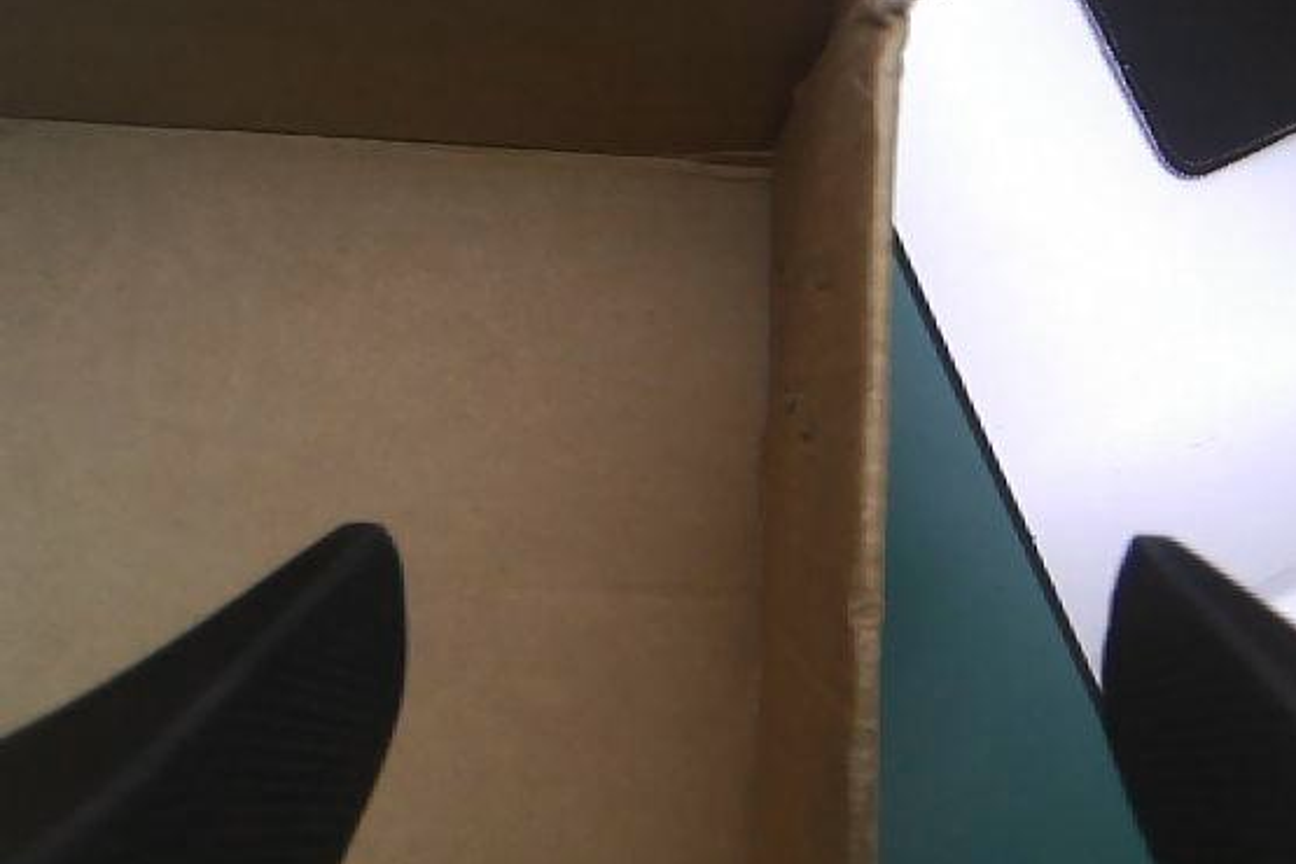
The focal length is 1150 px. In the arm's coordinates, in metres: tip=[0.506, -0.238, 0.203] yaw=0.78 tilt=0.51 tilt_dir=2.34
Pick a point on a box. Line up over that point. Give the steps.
Box: pixel (449, 220)
Where the gripper would land: (741, 543)
Offset right in the picture ≈ -0.068 m
Offset up in the picture ≈ 0.070 m
Picture right, in the arm's axes = (cos(yaw), sin(yaw)) = (cos(0.78), sin(0.78)) = (0.711, 0.703)
Picture up, in the arm's axes = (-sin(yaw), cos(yaw)) = (-0.703, 0.711)
Move = offset right × picture right + offset up × picture up = -0.068 × (0.711, 0.703) + 0.070 × (-0.703, 0.711) = (-0.098, 0.002) m
Target = tip + move = (0.506, -0.238) + (-0.098, 0.002) = (0.408, -0.236) m
Distance to move = √((-0.098)² + 0.002²) = 0.098 m
Lined up before moving (within 0.02 m)? 0.098 ≥ 0.02, so no
